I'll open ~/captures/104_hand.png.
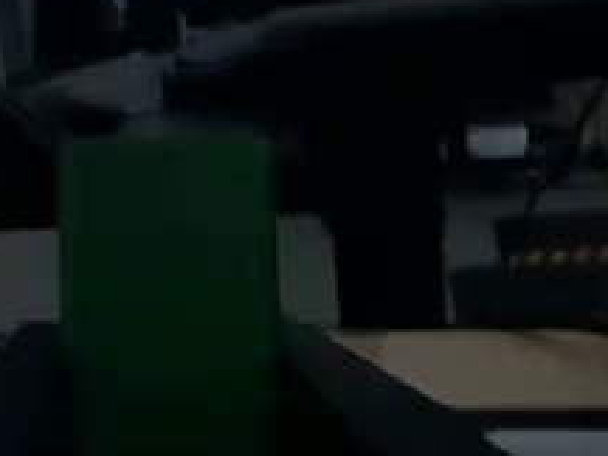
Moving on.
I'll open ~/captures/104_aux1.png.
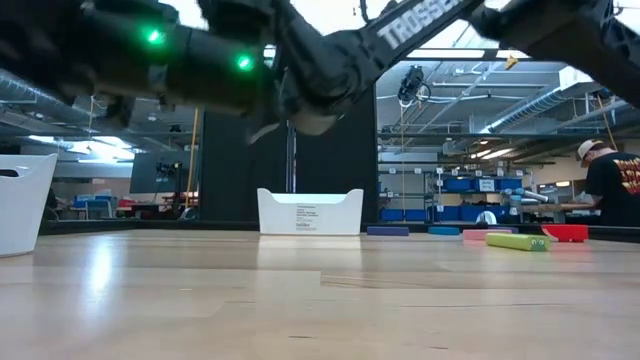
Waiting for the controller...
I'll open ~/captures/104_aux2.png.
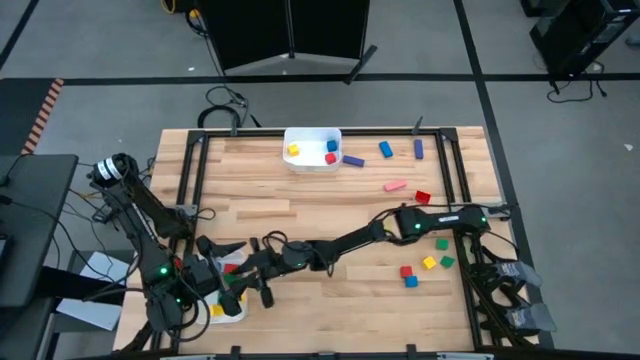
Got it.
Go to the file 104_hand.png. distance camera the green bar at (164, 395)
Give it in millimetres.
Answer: 90 millimetres
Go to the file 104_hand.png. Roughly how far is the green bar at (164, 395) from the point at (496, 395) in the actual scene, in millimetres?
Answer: 336 millimetres
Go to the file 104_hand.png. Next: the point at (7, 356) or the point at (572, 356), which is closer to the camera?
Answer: the point at (7, 356)
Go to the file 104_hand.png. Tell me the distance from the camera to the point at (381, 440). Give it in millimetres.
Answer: 79 millimetres
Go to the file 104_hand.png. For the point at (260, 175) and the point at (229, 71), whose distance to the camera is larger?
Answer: the point at (229, 71)
